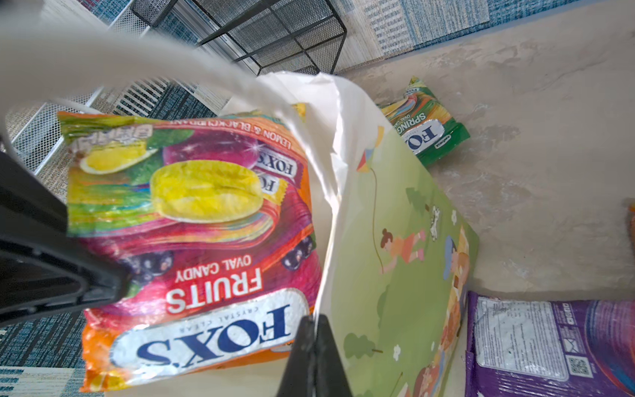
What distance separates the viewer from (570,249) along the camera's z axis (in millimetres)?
246

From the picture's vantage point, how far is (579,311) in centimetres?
21.0

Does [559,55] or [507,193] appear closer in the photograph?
[507,193]

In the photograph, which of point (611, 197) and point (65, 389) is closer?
point (611, 197)

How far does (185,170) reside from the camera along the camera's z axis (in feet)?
0.390

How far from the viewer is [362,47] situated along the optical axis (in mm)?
564

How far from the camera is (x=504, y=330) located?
0.233 metres

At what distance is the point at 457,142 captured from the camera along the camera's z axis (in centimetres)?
33.2

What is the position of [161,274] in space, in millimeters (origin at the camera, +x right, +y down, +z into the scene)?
(-69, 32, 112)

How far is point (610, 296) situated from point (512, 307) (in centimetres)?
7.3

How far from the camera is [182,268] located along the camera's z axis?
0.373ft

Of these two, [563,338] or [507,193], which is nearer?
[563,338]

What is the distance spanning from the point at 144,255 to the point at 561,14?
1.784 ft

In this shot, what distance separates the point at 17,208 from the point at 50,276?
0.030 m

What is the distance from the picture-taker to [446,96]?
403 mm

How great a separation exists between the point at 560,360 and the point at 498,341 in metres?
0.040

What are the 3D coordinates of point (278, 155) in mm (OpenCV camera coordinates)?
(-21, -21, 133)

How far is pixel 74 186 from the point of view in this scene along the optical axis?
0.355ft

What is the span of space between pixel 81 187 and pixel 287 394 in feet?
0.387

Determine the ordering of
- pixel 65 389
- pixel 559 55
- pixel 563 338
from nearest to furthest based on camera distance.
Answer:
pixel 563 338 → pixel 559 55 → pixel 65 389

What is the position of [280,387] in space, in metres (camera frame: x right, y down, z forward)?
(-0.009, 0.044, 0.065)

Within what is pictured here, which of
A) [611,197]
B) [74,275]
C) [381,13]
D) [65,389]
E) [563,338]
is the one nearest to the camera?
[74,275]

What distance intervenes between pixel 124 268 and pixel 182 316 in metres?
0.032
